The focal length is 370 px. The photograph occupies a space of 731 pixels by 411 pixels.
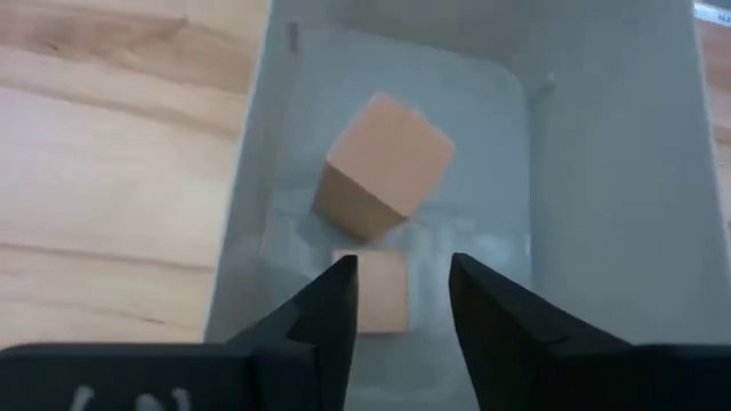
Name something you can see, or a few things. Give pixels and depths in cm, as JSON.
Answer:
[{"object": "pale wood cube", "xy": [383, 166], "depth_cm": 11.4}]

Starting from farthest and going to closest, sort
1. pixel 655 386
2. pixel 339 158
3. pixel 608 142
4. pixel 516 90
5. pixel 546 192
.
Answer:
1. pixel 516 90
2. pixel 546 192
3. pixel 608 142
4. pixel 339 158
5. pixel 655 386

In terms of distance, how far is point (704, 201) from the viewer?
0.395ft

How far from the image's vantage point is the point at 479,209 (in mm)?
186

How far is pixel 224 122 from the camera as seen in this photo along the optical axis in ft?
0.556

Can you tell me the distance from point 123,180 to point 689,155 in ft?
0.706

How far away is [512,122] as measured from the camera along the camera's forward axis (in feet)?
0.666

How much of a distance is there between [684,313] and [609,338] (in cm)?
8.8

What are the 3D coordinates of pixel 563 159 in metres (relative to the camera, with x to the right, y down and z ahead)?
(0.093, -0.023, 0.178)

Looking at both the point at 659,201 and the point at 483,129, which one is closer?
the point at 659,201

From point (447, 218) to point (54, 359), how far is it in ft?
0.531

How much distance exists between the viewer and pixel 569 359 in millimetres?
53

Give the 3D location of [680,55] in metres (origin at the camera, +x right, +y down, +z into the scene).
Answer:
(0.114, -0.056, 0.135)

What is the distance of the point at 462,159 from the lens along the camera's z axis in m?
0.191

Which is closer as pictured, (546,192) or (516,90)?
(546,192)

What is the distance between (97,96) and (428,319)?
0.176 meters

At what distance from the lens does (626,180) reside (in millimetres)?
146

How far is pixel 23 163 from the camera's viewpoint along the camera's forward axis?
14.6 cm
